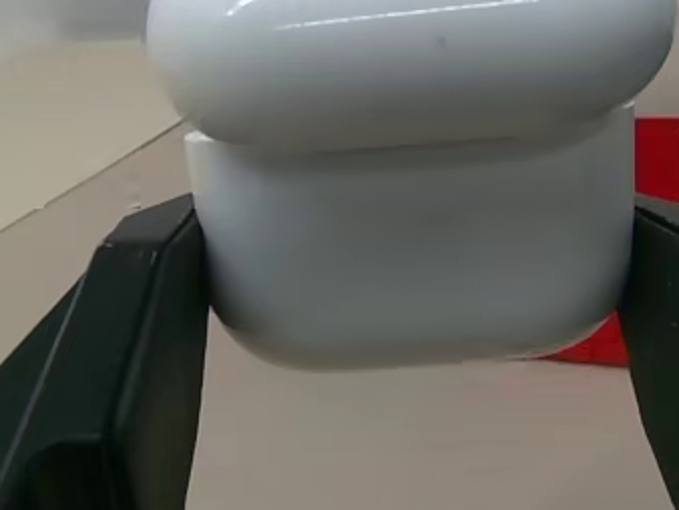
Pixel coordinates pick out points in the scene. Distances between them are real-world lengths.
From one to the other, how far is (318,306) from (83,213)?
35.5 cm

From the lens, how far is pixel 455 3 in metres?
0.069

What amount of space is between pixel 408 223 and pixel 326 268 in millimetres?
10

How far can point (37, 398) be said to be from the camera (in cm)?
6.5

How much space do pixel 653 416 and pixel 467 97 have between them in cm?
4.2

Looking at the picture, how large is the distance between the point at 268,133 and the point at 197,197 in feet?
0.056

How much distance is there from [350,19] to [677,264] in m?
0.042

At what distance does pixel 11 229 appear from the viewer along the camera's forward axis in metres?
0.408

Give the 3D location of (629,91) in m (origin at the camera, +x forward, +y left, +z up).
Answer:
(0.074, -0.027, 0.016)

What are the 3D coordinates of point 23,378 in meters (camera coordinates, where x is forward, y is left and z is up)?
(0.066, 0.026, -0.010)

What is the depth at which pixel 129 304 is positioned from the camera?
0.073 meters

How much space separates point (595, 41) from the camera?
69 millimetres

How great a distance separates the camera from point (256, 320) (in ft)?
0.292

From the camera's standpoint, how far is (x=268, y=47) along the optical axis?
0.070 meters

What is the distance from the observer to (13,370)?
0.221 ft

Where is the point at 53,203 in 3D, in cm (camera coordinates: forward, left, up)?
(43.3, 15.7, 2.8)

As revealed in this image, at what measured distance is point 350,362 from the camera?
92 mm

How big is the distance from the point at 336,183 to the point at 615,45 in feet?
0.100
